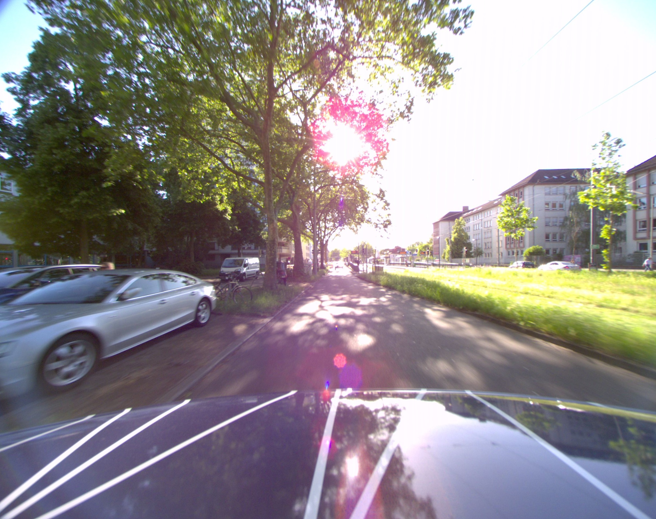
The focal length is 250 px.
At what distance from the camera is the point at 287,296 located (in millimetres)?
10619

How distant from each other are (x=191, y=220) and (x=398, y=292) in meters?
27.1

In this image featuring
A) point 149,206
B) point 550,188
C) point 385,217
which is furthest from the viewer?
point 550,188

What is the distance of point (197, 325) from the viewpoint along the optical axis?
5723 millimetres

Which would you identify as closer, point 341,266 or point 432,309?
point 432,309

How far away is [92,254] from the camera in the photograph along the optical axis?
1915 cm

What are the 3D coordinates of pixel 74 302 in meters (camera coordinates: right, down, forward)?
(-4.47, 0.77, 4.69)

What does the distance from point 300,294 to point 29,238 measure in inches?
579

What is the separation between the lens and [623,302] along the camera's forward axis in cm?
716

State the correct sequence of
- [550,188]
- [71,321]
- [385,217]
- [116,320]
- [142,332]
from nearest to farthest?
[71,321], [116,320], [142,332], [385,217], [550,188]

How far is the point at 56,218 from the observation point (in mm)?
14368

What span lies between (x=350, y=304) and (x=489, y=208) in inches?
3252

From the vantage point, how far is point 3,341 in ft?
9.08

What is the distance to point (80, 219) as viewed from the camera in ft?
47.6

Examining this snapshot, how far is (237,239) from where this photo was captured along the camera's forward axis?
37449mm

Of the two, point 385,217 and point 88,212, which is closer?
point 88,212

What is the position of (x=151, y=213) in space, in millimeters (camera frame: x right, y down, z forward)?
(-13254, -3453, 19848)

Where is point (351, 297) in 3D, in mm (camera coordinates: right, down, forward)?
(1162, 1758, 11588)

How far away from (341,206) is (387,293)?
23.4 meters

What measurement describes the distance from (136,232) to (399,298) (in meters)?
21.3

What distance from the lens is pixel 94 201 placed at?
15.0m

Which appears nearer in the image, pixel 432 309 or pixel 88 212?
pixel 432 309

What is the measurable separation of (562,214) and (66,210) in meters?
72.8
